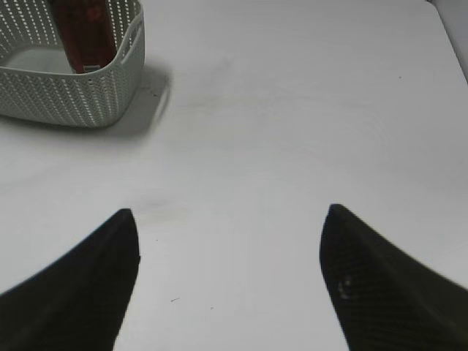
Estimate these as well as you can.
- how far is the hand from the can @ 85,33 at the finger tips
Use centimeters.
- The Euclidean distance from the gripper fingertips to the can @ 85,33 is 31.6 cm.
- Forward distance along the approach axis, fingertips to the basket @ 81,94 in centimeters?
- Ignoring sideways offset, the basket @ 81,94 is ahead of the fingertips along the gripper's axis by 24.7 cm.
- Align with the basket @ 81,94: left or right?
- Aligning the TCP with the basket @ 81,94 requires a shift to the left.
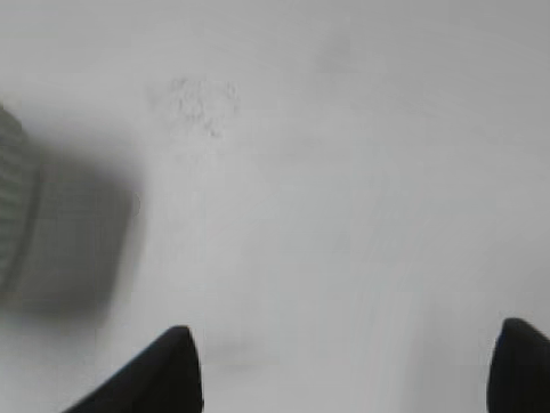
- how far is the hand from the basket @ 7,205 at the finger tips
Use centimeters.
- The Euclidean distance from the gripper fingertips to the basket @ 7,205 is 29.8 cm.
